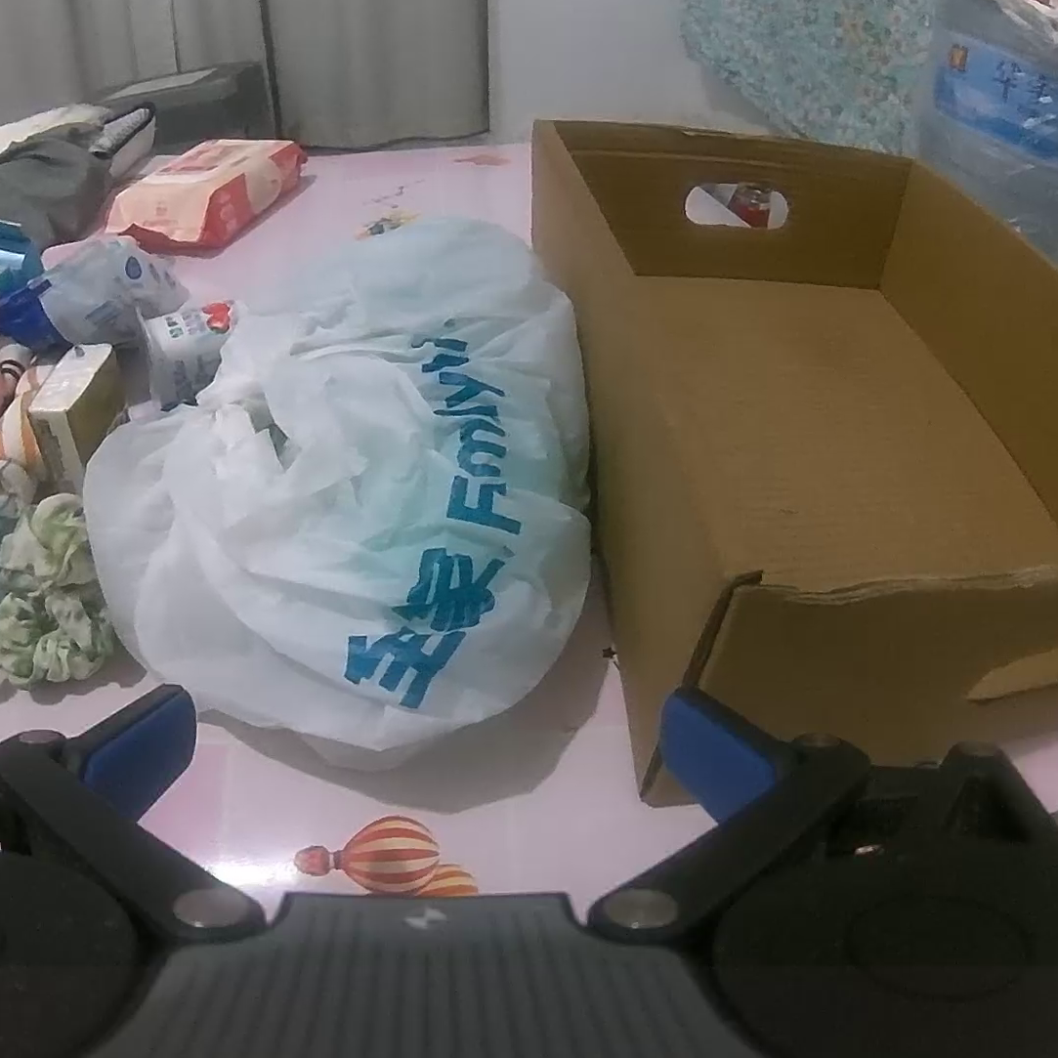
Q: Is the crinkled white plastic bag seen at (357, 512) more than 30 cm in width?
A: No.
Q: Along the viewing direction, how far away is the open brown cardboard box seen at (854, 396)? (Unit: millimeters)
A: 365 mm.
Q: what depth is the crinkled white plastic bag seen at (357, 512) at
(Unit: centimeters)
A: 20.3 cm.
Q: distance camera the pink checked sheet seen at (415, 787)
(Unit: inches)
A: 9.1 in.
